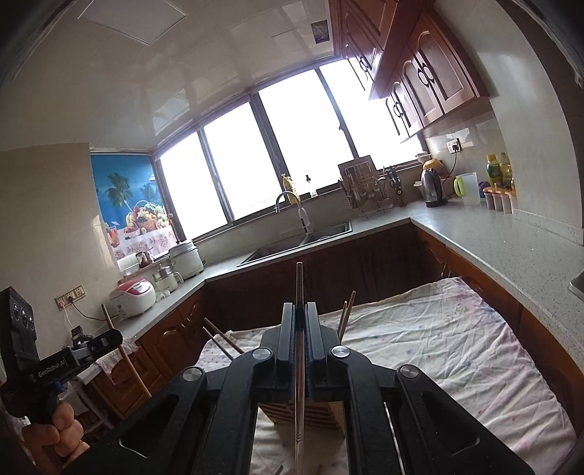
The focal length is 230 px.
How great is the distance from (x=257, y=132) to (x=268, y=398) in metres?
2.229

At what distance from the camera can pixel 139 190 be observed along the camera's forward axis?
184.9 centimetres

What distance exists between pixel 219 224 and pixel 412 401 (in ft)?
7.755

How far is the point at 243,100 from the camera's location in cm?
181.0

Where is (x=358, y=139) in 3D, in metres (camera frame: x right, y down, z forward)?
(0.540, -0.980, 1.751)

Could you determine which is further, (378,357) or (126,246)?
(126,246)

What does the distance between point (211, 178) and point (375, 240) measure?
1742mm

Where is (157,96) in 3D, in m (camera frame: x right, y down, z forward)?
(-1.112, -1.231, 1.218)

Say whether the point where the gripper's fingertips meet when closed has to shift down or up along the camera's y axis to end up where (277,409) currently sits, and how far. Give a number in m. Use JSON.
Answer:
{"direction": "down", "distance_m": 0.210}

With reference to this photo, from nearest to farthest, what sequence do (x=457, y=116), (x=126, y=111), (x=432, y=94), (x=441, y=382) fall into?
(x=441, y=382) < (x=432, y=94) < (x=457, y=116) < (x=126, y=111)

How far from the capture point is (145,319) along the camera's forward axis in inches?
41.43

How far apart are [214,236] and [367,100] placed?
190.6cm

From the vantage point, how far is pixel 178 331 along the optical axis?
117.2cm

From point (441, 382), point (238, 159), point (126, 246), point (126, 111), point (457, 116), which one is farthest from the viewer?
point (238, 159)

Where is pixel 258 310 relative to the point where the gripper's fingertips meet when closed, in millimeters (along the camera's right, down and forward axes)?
(-262, 376, 1380)

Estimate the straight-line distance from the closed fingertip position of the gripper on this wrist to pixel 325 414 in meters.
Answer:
0.220

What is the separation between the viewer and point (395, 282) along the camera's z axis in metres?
1.256

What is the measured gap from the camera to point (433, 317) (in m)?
0.433

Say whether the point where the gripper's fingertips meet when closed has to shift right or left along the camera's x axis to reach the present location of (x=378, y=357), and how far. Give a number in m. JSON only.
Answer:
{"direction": "right", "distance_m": 0.166}

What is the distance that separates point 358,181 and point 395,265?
0.657m

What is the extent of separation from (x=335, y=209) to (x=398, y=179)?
0.559 m

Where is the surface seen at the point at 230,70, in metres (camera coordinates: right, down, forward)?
(-0.539, -1.477, 1.343)

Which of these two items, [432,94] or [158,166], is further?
[158,166]

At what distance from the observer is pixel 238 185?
2.106 metres

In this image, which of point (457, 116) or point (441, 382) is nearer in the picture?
point (441, 382)

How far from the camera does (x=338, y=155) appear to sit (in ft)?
5.990

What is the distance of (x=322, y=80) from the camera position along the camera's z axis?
1.634 meters
